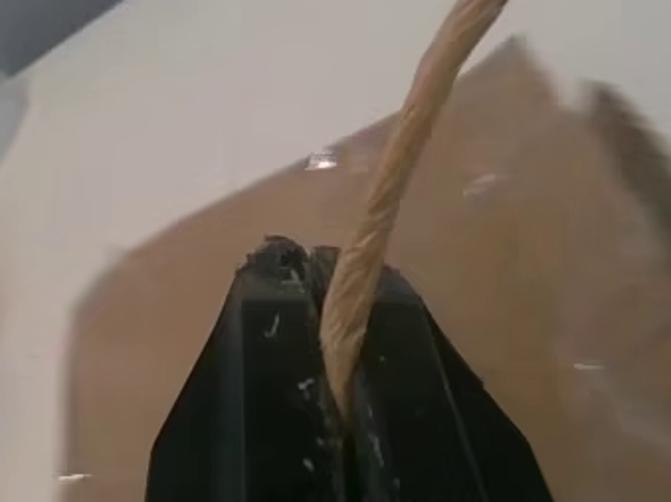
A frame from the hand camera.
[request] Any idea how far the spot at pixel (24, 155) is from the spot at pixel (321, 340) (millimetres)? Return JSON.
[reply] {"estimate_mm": 543}
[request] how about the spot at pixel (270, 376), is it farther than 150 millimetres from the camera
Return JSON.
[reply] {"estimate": false}
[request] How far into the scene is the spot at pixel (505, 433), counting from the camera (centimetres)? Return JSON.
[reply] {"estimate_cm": 6.7}
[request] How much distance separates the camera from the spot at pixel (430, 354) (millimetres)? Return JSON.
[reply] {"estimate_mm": 71}
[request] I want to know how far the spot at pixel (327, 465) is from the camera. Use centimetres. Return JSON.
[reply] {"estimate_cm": 6.2}
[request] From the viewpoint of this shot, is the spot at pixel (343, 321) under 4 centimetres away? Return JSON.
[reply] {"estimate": false}
